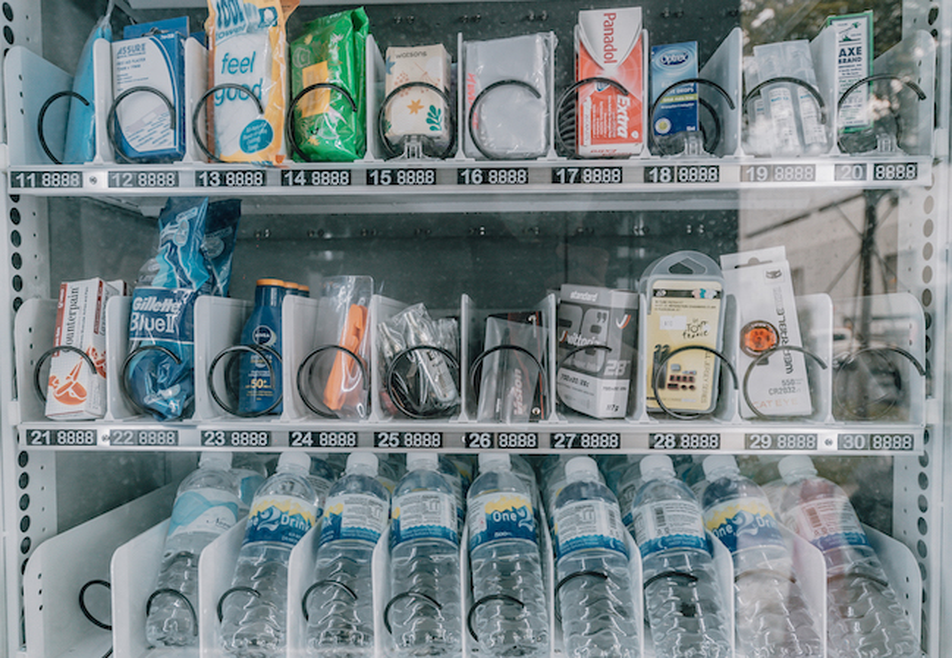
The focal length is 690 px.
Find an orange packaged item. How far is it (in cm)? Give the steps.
Location: (615, 63)
Edge pixels: (609, 156), (610, 9)
Apparent span = sqrt((610 - 609)^2 + (156 - 9)^2) = 147 px
True span ≈ 12.2 cm
Distance = focal length * true span / apparent span = 690 * 12.2 / 147 = 57.3 cm
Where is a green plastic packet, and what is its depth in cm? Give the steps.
Location: (324, 104)
Edge pixels: (326, 160), (335, 13)
Apparent span = sqrt((335 - 326)^2 + (160 - 13)^2) = 147 px
True span ≈ 12.4 cm
Distance = focal length * true span / apparent span = 690 * 12.4 / 147 = 58.2 cm
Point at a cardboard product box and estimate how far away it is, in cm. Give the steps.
Location: (767, 331)
Edge pixels: (753, 251), (784, 415)
Apparent span = sqrt((784 - 753)^2 + (415 - 251)^2) = 167 px
True span ≈ 14.5 cm
Distance = focal length * true span / apparent span = 690 * 14.5 / 167 = 59.9 cm
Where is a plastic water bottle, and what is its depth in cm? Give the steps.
Location: (187, 545)
Edge pixels: (162, 645), (219, 453)
Apparent span = sqrt((219 - 162)^2 + (645 - 453)^2) = 200 px
True span ≈ 18.7 cm
Distance = focal length * true span / apparent span = 690 * 18.7 / 200 = 64.5 cm
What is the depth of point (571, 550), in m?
0.59
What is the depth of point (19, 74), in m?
0.60
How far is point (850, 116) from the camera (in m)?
0.60
